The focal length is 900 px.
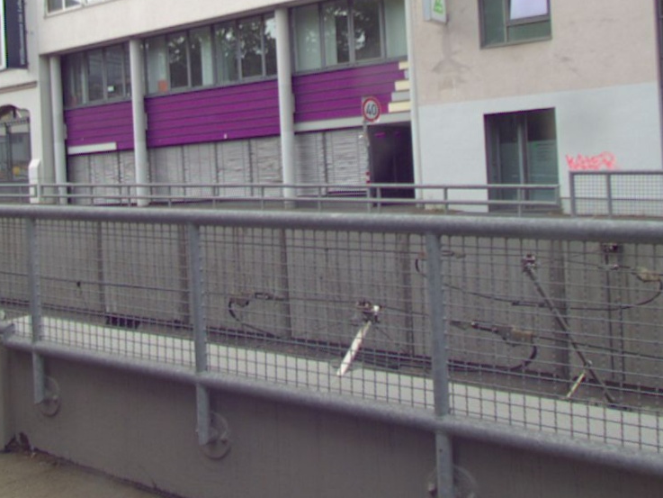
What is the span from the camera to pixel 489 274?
11.5 metres

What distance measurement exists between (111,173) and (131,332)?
1818 cm

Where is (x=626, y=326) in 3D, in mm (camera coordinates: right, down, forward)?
(3218, 810, 10671)

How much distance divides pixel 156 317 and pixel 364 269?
4.08 metres

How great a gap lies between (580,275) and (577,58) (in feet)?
42.1

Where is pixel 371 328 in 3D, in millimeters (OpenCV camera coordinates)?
(502, 1033, 12475)

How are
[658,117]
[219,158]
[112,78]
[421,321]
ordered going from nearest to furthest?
[421,321], [658,117], [219,158], [112,78]

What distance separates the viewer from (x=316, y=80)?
89.1ft

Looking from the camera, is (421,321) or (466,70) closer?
(421,321)

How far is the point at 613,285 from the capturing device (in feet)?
35.2

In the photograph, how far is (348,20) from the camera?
2662 cm

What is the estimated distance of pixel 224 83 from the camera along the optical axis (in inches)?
1168

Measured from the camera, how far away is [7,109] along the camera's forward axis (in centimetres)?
3421

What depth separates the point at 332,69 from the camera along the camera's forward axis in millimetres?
27055

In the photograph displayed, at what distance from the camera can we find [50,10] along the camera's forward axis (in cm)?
3281

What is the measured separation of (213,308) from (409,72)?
13089 mm

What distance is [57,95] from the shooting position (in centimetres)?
3303

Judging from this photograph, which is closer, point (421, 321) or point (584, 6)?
point (421, 321)

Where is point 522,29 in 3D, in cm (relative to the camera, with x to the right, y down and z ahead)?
(476, -542, 2329)

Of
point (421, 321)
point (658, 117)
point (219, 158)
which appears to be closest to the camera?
point (421, 321)

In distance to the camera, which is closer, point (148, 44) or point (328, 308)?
point (328, 308)

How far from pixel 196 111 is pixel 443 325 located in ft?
64.5

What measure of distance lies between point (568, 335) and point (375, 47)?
21.9 meters
